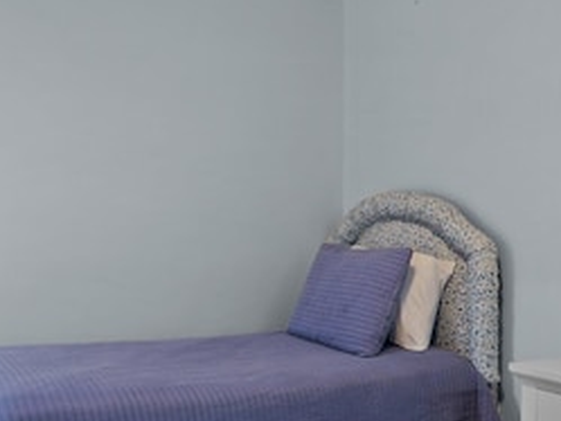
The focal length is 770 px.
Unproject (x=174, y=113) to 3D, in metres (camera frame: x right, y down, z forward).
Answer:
(-0.50, -0.45, 3.58)

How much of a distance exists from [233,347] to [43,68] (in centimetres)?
143

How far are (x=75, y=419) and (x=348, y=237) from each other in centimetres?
190

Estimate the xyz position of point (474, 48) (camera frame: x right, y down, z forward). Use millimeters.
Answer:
(812, -687, 3356)

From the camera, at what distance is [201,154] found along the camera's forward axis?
3664mm

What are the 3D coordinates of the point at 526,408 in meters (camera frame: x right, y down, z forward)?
(0.78, 0.63, 2.53)

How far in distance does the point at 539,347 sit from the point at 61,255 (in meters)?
1.98

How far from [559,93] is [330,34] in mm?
1416

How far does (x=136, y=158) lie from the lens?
3473mm

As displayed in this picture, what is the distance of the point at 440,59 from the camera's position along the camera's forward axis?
3.52 m

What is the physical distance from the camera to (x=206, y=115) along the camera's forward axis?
12.1ft

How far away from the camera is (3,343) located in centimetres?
311

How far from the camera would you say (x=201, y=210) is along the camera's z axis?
144 inches

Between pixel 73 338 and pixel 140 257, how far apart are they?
1.56 feet

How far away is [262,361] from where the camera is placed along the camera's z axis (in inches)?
111

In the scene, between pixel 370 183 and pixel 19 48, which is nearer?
pixel 19 48

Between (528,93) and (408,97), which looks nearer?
(528,93)

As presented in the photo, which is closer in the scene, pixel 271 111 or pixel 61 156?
pixel 61 156

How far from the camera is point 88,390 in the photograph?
2292mm

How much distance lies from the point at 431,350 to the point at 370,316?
11.7 inches

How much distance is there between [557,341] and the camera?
2.97 metres
